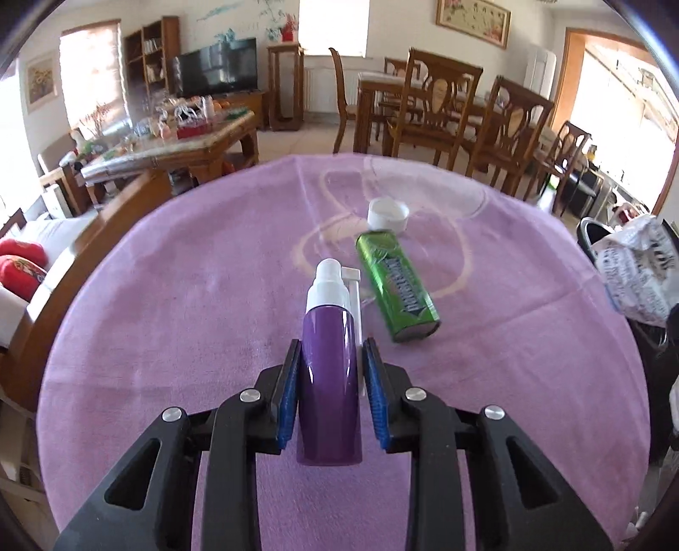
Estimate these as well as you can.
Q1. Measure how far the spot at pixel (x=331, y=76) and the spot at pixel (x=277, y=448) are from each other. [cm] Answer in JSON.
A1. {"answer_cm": 339.0}

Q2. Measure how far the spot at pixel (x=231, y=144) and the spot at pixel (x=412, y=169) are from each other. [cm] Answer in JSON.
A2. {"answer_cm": 157.7}

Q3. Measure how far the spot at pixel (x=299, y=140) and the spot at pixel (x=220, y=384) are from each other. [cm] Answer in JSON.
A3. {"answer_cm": 270.2}

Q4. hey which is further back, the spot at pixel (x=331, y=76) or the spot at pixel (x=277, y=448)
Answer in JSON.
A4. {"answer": "spot at pixel (x=331, y=76)"}

